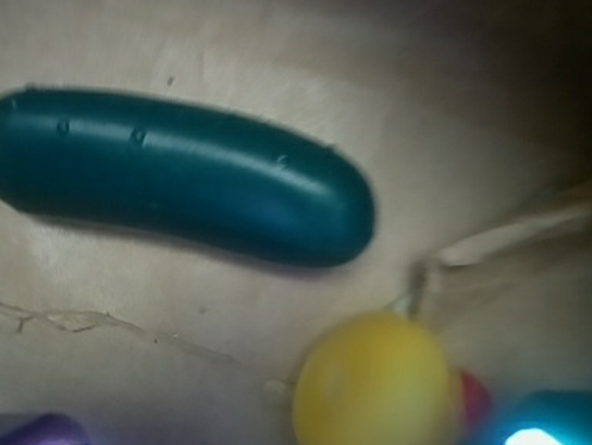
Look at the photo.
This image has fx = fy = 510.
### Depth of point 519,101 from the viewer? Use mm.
around 108 mm

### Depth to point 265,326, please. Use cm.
around 10.3 cm

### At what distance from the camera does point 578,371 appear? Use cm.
around 10.5 cm

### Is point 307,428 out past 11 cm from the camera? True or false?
false

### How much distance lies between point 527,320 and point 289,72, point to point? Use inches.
around 2.8 in

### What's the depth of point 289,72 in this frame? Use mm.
around 105 mm

